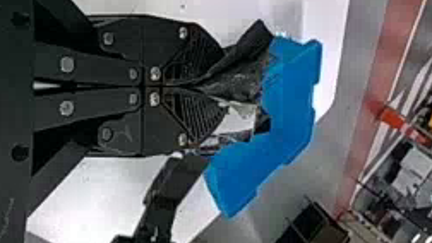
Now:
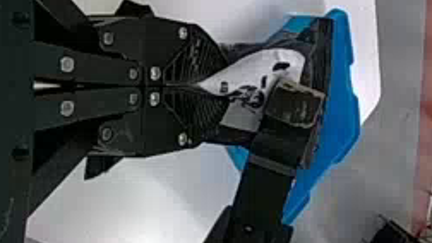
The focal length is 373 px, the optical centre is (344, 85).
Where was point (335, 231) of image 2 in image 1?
[261, 207]
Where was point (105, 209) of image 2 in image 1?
[72, 197]
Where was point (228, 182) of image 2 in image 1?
hidden
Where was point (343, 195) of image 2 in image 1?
[275, 174]
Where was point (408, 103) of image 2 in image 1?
[353, 95]
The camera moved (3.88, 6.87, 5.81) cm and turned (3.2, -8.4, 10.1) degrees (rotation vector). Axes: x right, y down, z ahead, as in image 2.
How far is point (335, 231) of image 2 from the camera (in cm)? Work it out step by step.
Same point in image 1: (261, 207)
Lens distortion: small
Corrected for the turn = (261, 207) rotated by (-3.2, 8.4, -10.1) degrees = (340, 236)
Disparity in x = 340 − 335 = 5 px, too small to triangulate
Depth by eye ≈ 328.8 cm
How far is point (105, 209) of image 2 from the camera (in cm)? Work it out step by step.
Same point in image 1: (72, 197)
Lens distortion: too large to triangulate
Depth by eye ≈ 40.8 cm
